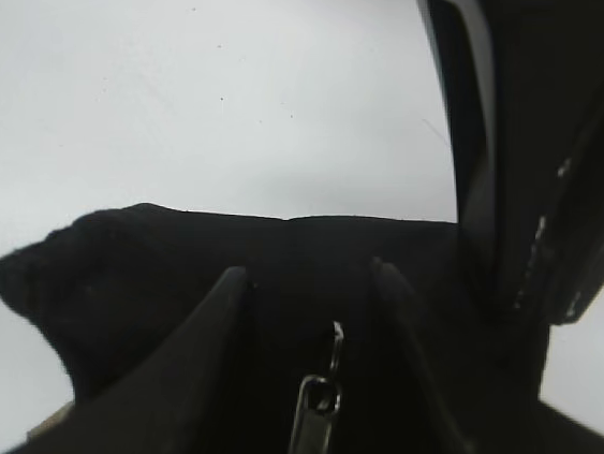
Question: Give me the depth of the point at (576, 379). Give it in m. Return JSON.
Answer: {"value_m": 0.336}

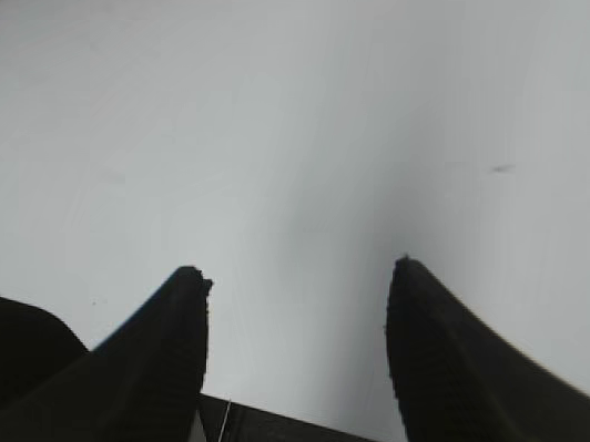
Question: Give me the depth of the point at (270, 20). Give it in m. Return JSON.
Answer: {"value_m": 0.353}

